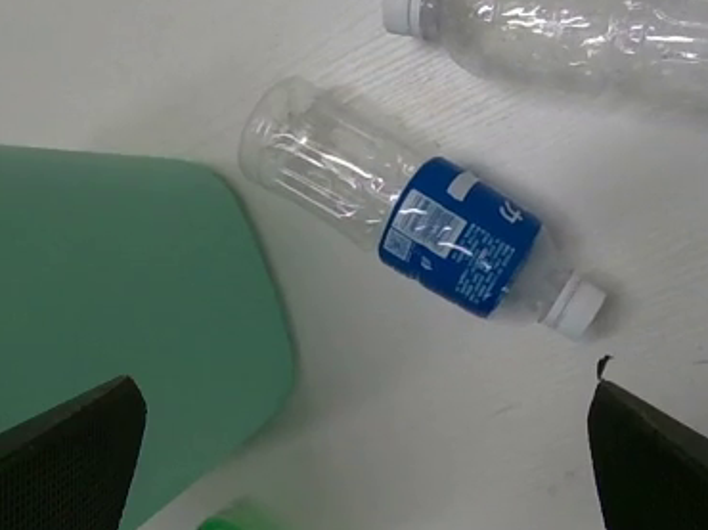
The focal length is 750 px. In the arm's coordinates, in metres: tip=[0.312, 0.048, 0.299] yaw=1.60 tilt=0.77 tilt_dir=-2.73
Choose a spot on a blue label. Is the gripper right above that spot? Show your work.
Blue label: pixel (456, 234)
Where the gripper would land: (559, 249)
Gap right in the image ≈ -0.044 m
Gap up in the image ≈ 0.011 m
Image right, in the arm's axes = (cos(yaw), sin(yaw)) = (cos(1.60), sin(1.60)) = (-0.029, 1.000)
Image up, in the arm's axes = (-sin(yaw), cos(yaw)) = (-1.000, -0.029)
Move = gap right · image right + gap up · image up = -0.044 · (-0.029, 1.000) + 0.011 · (-1.000, -0.029) = (-0.010, -0.044) m
New position = tip + move = (0.312, 0.048) + (-0.010, -0.044) = (0.302, 0.004) m
Length of the move = √((-0.010)² + (-0.044)²) = 0.045 m
Lined up (within 0.02 m)? 0.045 ≥ 0.02, so no
